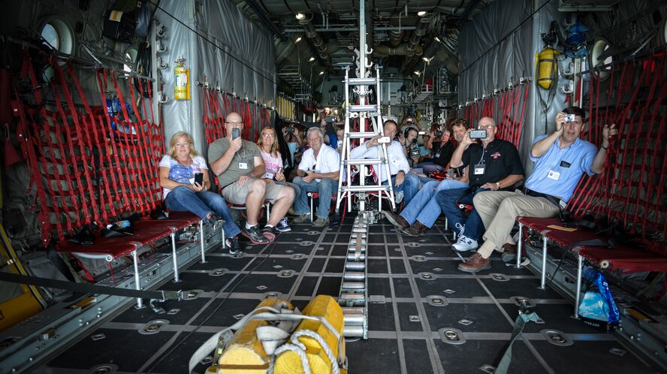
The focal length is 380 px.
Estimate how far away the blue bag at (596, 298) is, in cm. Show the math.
Edges: (598, 270), (598, 327)
True size ≈ 34.4 cm
Size in the image = 327 − 270 = 57 px
Depth = focal length × true size / size in the image = 380 × 34.4 / 57 = 229.3 cm
